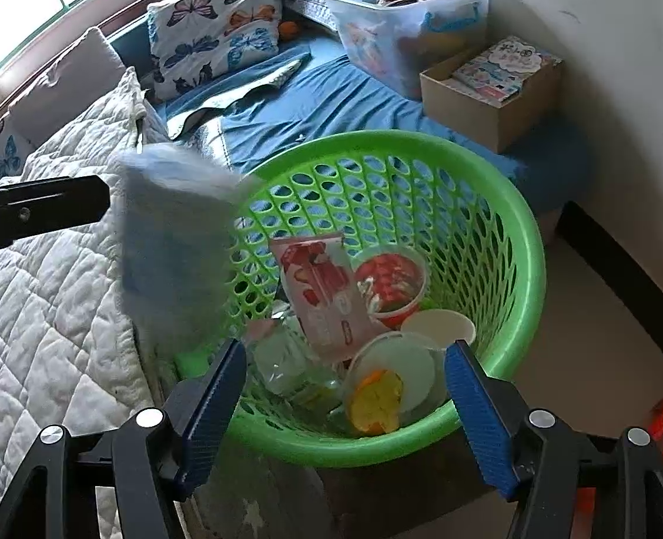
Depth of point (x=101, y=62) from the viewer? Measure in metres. 1.134
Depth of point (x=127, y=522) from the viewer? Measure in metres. 0.045
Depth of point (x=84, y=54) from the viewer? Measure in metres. 1.083
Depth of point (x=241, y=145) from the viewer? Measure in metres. 0.865
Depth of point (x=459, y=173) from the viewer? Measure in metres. 0.274
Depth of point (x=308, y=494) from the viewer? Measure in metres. 0.310
